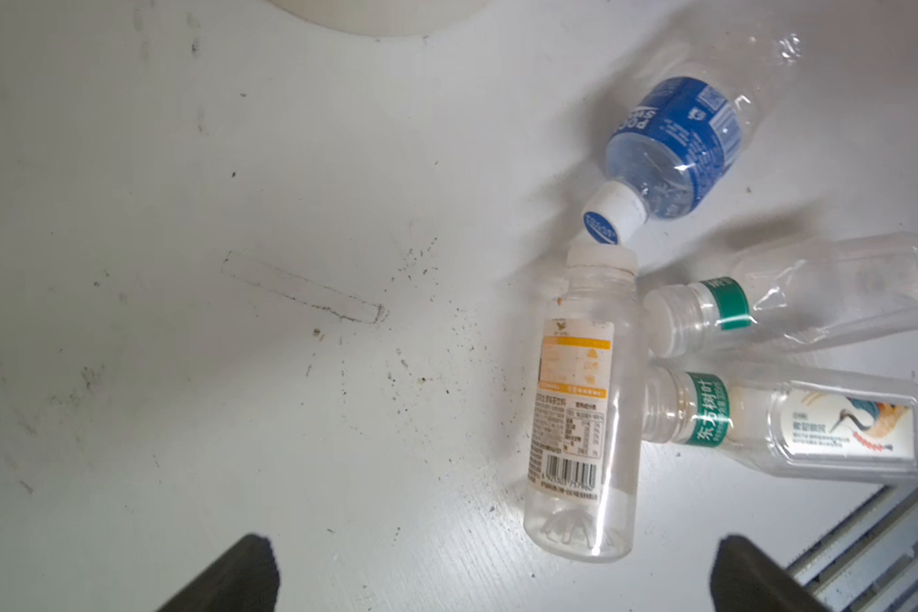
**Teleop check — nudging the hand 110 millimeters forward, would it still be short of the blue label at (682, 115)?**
yes

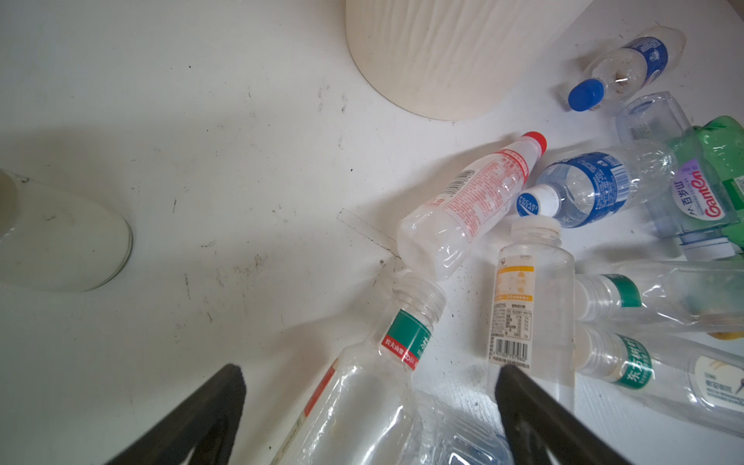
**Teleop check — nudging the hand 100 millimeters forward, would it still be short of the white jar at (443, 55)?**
yes

